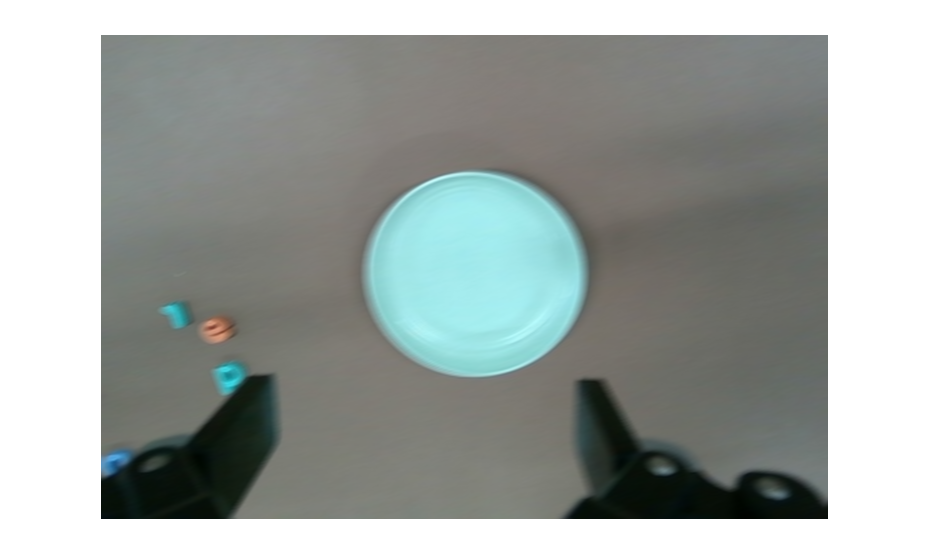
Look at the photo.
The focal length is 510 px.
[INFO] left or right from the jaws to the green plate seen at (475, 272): right
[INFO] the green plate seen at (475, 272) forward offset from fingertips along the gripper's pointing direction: 319 mm
